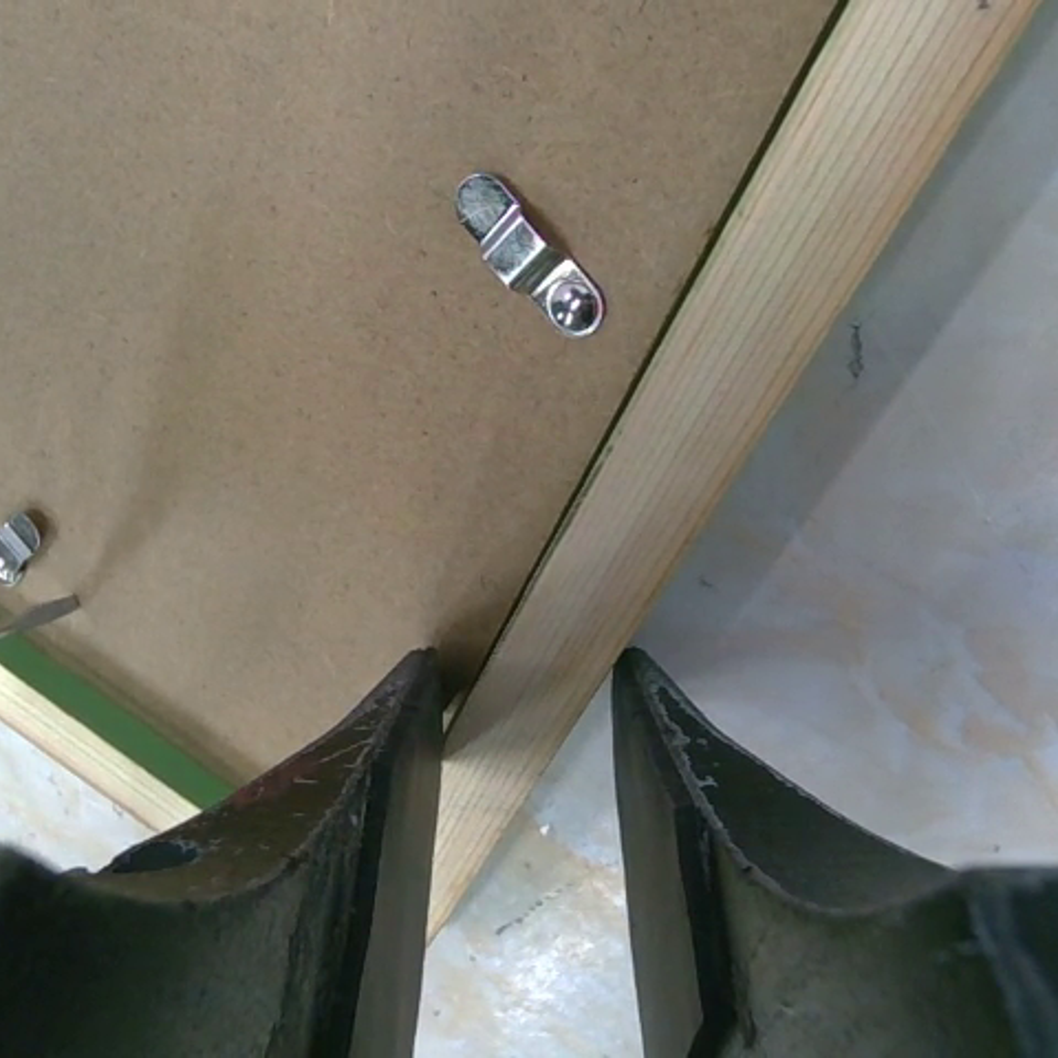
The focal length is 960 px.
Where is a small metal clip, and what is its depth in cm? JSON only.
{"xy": [532, 265], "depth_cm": 12.0}
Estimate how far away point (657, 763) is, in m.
0.10
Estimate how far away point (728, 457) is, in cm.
12.0
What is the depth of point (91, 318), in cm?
14.8
